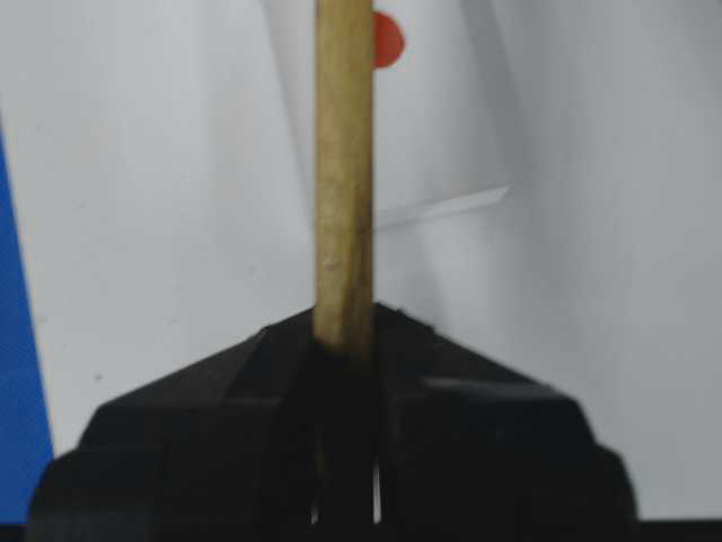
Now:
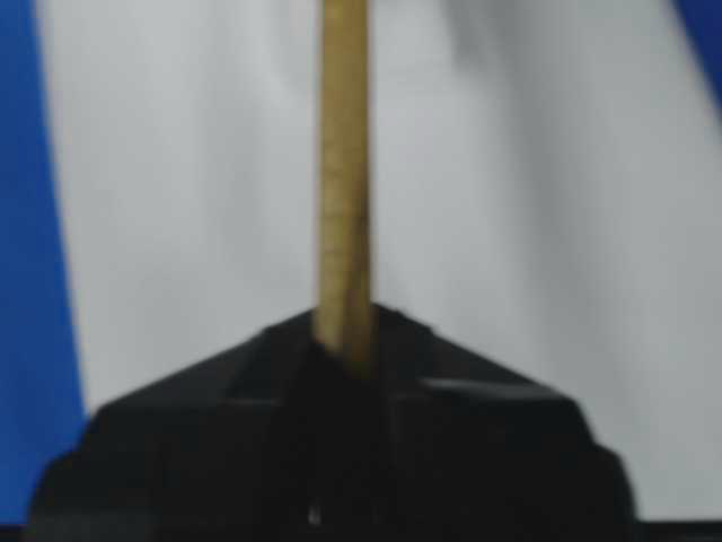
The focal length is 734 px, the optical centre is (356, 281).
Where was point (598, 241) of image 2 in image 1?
[667, 398]
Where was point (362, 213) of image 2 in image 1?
moved
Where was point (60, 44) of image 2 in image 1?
[31, 147]
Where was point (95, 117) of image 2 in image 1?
[76, 241]
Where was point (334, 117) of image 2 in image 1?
moved
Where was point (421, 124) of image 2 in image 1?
[459, 251]
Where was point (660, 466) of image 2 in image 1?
out of view
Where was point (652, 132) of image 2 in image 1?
out of view
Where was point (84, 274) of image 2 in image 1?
[69, 436]
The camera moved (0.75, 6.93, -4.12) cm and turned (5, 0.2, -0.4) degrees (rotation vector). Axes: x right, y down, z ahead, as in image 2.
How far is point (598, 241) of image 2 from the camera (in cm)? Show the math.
Match in image 1: (667, 398)
Lens distortion: small
Without the rotation = (667, 398) rotated by (-5, -0.2, 0.4) degrees = (669, 467)
Disparity in y = 467 - 241 = 226 px
Pixels from centre = 467 - 281 = 186 px
Depth = (focal length * move down - pixels from centre * move ahead) / disparity = (734 * 6.93 - 186 * (-4.12)) / 226 = (5086.62 - (-766.32)) / 226 = 5852.94 / 226 = 25.9 cm
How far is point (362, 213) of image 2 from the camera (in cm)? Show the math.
Match in image 1: it moved, so can't triangulate
Estimated depth: about 13.4 cm
